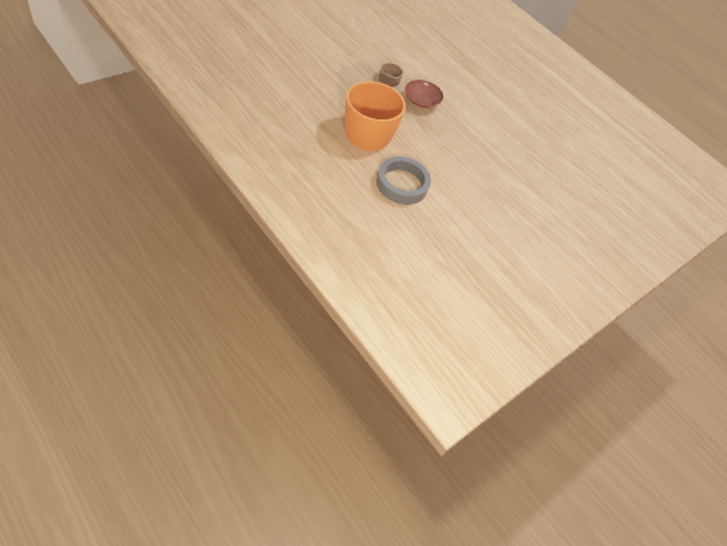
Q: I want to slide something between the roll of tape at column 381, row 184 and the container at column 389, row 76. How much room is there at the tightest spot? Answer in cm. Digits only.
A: 23.5
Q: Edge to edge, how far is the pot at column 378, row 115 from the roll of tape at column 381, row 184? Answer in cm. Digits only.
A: 4.0
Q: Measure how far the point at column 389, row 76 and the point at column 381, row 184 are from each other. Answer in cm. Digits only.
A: 34.5
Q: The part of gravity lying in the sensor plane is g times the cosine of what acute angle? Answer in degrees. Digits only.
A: 53
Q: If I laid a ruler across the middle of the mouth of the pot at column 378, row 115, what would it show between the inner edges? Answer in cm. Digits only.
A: 10.4
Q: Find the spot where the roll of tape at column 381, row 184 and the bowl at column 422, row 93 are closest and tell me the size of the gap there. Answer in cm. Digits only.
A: 16.4
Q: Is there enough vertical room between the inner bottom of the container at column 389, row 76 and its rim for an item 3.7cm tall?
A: No
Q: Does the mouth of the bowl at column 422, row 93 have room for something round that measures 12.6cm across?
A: No
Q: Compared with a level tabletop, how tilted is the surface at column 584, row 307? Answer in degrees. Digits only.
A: 0
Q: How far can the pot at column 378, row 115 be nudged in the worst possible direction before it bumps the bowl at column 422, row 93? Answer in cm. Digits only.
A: 7.8
